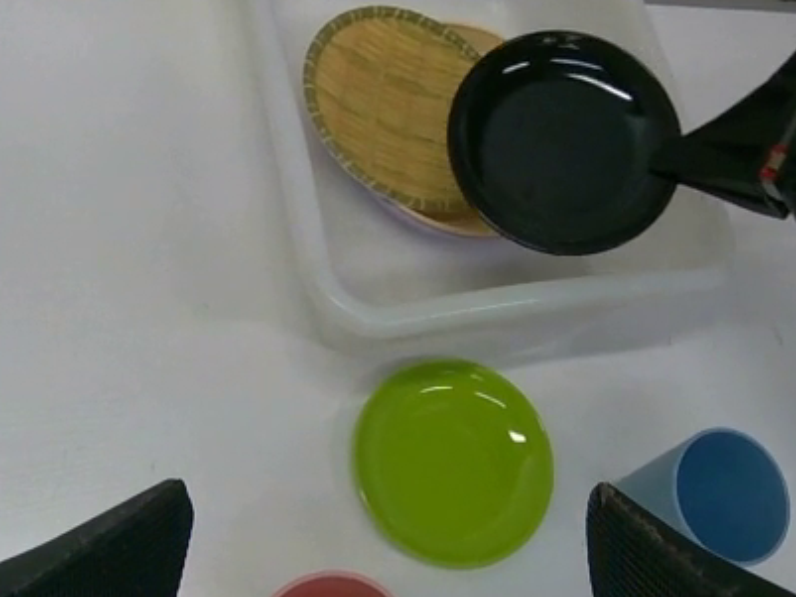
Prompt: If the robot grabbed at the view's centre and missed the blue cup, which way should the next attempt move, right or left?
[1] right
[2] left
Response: 1

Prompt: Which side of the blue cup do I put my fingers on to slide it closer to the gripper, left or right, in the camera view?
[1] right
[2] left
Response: 1

